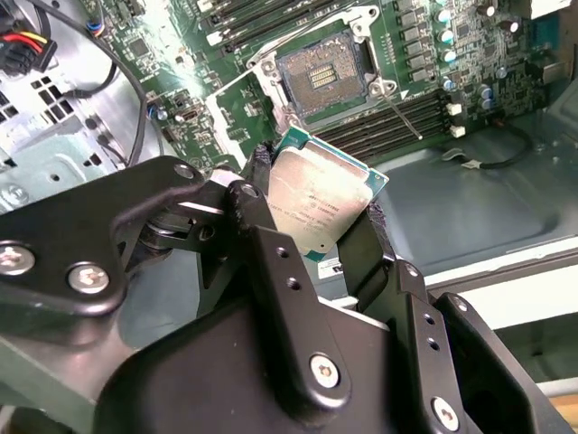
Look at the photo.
Q1. From where this photo was taken, how far away is pixel (198, 33) (centimetres)? Tell me briefly.
A1. It's about 26.2 cm away.

Q2. the depth at the cpu at (318, 204) (centimetres)? Tell me briefly.
A2. Its depth is about 14.9 cm.

Q3. Tell me how far into the scene pixel (296, 359) sits, measured from the camera. (Unit: centimetres) Tell me briefly.
A3. The depth is 6.2 cm.

Q4. Can you tell me which is farther away, pixel (536, 199) or pixel (385, 31)? Tell me briefly.
A4. Pixel (385, 31), by depth.

